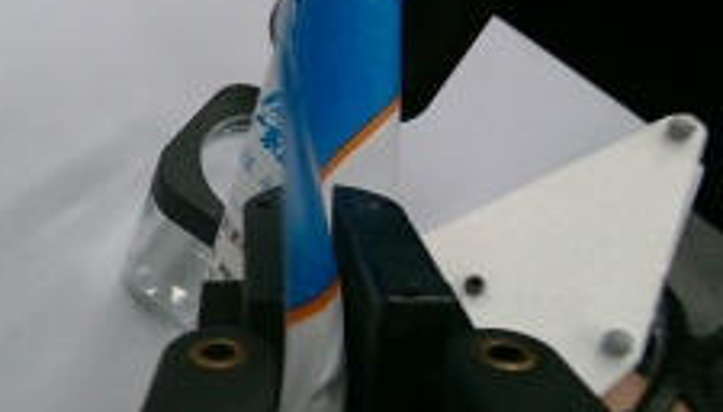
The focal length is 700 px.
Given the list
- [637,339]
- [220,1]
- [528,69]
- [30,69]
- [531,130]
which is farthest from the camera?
[528,69]

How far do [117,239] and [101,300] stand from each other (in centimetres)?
3.3

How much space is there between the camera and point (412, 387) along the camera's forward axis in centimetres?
8.0

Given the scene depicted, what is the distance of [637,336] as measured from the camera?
148 mm

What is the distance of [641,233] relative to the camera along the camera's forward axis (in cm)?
15.8

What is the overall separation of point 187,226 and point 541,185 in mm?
128

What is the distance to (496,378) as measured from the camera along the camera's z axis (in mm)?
71

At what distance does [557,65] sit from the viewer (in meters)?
0.580

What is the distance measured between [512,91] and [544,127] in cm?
3.5

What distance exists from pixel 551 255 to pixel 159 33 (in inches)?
12.38

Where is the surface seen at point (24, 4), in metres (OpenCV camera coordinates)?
(-0.189, -0.114, 0.371)

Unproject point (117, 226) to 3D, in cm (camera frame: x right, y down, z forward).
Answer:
(-11.4, 1.0, 31.3)

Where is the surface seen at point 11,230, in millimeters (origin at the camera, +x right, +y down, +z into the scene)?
(-154, 10, 287)

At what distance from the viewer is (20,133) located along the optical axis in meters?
0.319

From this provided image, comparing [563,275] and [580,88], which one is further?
[580,88]

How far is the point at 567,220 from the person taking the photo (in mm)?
163

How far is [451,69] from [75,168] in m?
0.180

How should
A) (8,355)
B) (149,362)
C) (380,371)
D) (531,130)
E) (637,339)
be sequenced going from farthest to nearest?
(531,130) → (149,362) → (8,355) → (637,339) → (380,371)

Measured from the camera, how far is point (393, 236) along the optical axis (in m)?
0.094

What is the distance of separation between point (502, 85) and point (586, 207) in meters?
0.379

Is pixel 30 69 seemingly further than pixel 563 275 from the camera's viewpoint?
Yes

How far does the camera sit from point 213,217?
238mm

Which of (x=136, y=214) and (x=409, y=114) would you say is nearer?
(x=409, y=114)
